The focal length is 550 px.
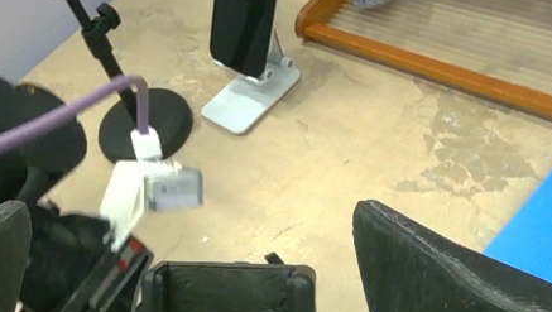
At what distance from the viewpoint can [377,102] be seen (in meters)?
0.589

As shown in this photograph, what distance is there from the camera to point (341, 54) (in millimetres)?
645

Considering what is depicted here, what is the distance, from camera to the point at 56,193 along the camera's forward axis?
588 millimetres

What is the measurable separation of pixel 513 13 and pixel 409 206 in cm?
27.5

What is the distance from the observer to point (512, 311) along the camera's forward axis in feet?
0.270

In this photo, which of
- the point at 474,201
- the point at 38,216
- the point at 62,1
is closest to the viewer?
the point at 38,216

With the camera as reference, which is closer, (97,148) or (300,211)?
(300,211)

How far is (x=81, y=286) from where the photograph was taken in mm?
321

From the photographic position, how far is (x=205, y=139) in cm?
60.2

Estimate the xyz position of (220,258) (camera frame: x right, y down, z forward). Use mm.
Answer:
(-52, 94, 506)

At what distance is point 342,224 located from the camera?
19.97 inches

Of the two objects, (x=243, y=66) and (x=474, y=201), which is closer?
(x=474, y=201)

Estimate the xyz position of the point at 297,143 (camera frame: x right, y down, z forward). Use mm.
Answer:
(20, -13, 575)

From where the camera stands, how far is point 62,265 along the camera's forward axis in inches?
12.55

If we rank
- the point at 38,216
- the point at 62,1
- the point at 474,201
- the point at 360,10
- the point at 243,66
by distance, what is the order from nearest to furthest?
the point at 38,216
the point at 474,201
the point at 243,66
the point at 360,10
the point at 62,1

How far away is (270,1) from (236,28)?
5.1cm

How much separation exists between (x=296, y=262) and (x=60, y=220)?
0.745 ft

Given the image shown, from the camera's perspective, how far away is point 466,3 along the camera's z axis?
0.659 meters

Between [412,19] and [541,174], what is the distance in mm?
234

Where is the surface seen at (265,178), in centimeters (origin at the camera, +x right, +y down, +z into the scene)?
(-1.2, 2.3, 55.4)

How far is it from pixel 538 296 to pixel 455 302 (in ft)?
0.043

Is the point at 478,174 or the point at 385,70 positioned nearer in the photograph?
the point at 478,174

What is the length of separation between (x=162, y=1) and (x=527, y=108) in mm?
500
